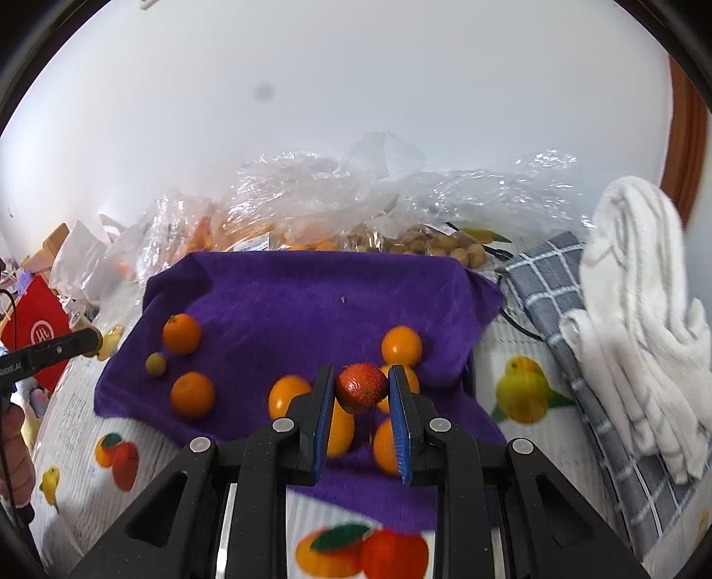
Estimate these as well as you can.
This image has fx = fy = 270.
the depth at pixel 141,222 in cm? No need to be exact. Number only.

32

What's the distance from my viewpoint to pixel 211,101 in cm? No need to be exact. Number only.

27

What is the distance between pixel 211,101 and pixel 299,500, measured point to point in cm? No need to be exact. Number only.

47

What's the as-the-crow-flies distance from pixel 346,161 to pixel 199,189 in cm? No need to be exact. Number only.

28

